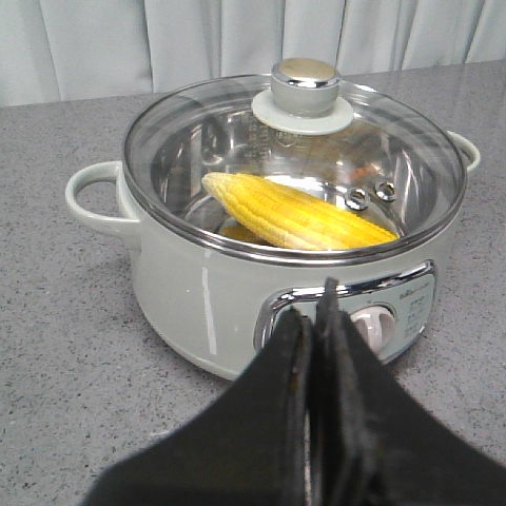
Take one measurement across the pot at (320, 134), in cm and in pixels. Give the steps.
Actual span ≈ 22.6 cm
Edges: (124, 144), (432, 302)
Apparent span = √((432 - 124)² + (302 - 144)²) = 346 px
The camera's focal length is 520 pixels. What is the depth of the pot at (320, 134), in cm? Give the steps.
Distance from the camera = focal length · actual span / apparent span = 520 · 22.6 / 346 = 34.0 cm
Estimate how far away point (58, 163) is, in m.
0.562
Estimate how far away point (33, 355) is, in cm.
37.2
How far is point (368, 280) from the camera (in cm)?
29.7
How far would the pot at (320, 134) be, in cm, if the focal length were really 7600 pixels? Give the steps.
Distance from the camera = focal length · actual span / apparent span = 7600 · 22.6 / 346 = 496.4 cm
